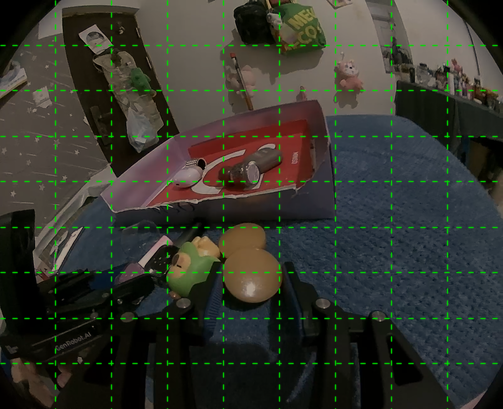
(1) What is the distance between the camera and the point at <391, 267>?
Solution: 10.4 cm.
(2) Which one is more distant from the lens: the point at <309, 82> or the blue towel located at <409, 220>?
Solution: The point at <309, 82>.
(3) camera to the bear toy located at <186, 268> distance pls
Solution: 12.0 cm.
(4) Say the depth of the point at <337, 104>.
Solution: 113.1 cm.
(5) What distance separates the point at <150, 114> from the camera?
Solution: 108.2 cm.
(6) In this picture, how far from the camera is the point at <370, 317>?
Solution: 6.3 cm.
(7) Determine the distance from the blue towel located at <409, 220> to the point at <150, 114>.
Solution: 148.2 cm.
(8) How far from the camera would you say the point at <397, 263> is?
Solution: 10.4 cm.
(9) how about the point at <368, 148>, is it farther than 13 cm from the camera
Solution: Yes.
